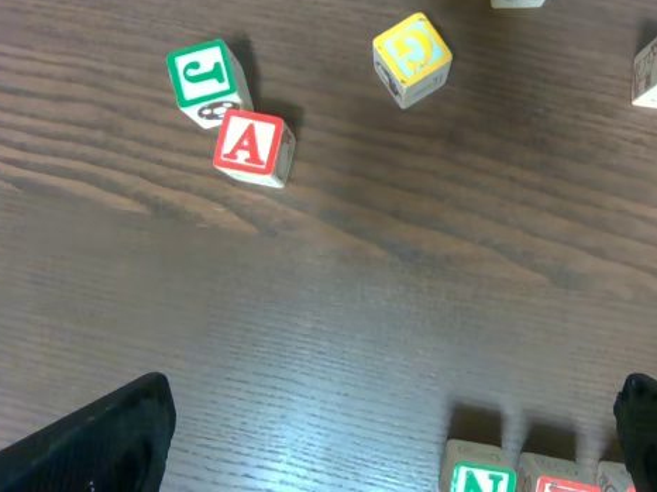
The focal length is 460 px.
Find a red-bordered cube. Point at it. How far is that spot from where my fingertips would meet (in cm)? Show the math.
Where the fingertips would meet: pixel (386, 401), depth ≈ 9.5 cm
Red-bordered cube: pixel (254, 148), depth ≈ 22.3 cm
Ahead = object depth − fingertip depth = 22.3 − 9.5 = 12.8 cm
Right of the fingertips ≈ -6.6 cm
Down from the fingertips ≈ -7.8 cm
Total distance = √(ahead² + right² + down²) = √(12.8² + (-6.6)² + (-7.8)²) = 16.4 cm
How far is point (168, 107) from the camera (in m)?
0.256
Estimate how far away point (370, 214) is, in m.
0.251
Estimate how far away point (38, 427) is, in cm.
24.3
